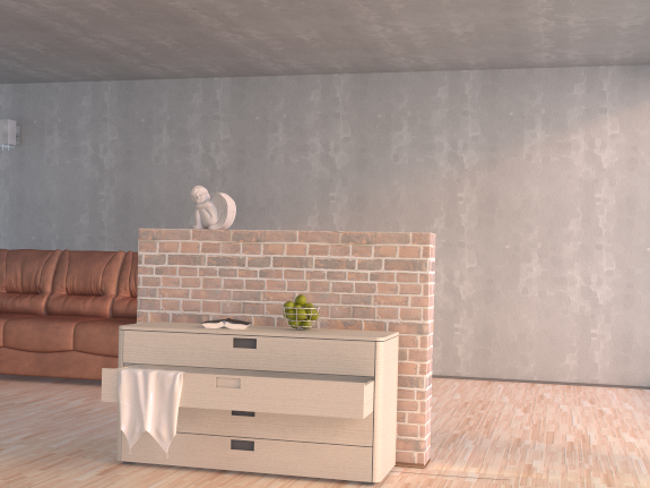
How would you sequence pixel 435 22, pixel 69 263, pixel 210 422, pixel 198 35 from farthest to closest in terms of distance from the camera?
pixel 69 263 → pixel 198 35 → pixel 435 22 → pixel 210 422

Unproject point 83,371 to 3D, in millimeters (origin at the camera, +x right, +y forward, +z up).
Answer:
(-1705, 6961, -900)

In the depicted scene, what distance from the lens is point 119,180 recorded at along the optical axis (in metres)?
8.81

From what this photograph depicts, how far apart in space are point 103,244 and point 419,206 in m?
2.83

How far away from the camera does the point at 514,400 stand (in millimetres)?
6900

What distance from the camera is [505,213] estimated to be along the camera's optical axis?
8.04 metres

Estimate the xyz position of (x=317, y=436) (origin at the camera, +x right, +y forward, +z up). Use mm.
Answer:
(-33, 4143, -799)

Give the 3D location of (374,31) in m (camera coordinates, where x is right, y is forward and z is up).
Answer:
(0.33, 6.82, 1.43)

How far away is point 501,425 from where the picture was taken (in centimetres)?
580

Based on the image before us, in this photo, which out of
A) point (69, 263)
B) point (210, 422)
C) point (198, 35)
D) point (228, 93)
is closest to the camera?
point (210, 422)

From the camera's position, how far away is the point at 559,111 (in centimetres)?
797

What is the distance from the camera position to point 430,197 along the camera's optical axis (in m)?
8.18

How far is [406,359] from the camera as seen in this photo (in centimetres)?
452

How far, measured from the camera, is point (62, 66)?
821 cm

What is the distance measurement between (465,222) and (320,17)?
2383mm

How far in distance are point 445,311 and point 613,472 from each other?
11.9ft

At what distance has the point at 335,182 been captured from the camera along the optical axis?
837cm

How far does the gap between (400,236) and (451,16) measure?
7.75ft

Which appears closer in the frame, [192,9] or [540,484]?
[540,484]

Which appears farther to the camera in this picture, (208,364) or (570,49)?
(570,49)

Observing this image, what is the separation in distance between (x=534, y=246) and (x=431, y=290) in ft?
11.8

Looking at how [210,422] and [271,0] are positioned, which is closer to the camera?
[210,422]

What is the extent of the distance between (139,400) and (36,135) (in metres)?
5.51
